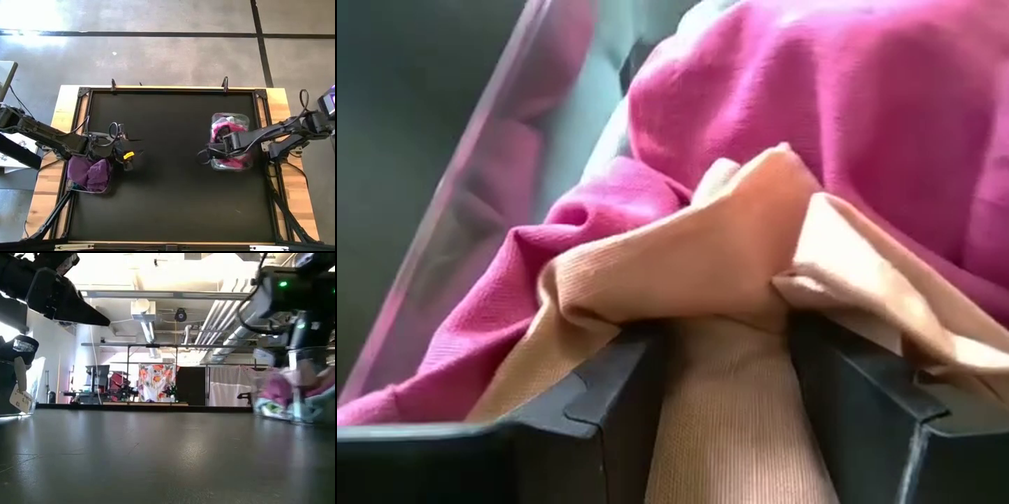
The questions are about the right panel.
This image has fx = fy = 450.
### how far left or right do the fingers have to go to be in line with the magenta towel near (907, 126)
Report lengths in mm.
I'd say 39 mm right.

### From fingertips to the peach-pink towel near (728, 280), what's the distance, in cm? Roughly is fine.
Looks like 2 cm.

